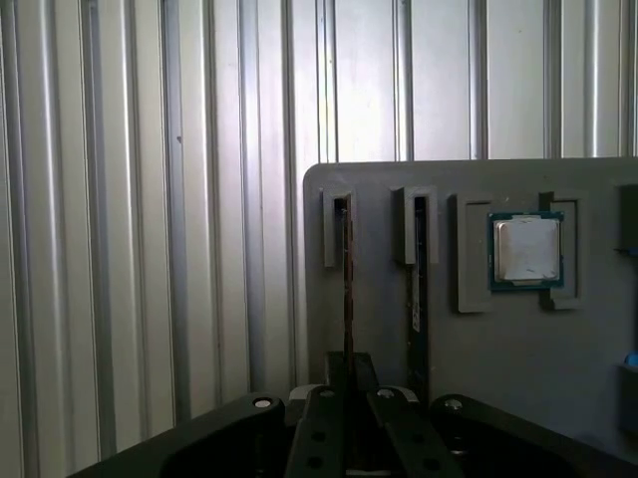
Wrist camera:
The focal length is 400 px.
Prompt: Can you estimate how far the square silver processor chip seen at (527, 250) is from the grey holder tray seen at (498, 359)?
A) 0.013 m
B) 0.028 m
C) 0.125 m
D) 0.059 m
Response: D)

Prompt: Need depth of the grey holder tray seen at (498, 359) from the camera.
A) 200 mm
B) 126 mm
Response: A)

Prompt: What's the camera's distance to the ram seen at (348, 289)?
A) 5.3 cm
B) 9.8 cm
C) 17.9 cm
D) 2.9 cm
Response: C)

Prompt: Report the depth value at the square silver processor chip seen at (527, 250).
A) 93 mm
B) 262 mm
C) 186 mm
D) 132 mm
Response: C)

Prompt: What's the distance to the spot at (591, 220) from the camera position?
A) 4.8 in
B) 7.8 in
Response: B)

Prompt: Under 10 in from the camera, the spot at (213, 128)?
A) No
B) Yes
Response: B)

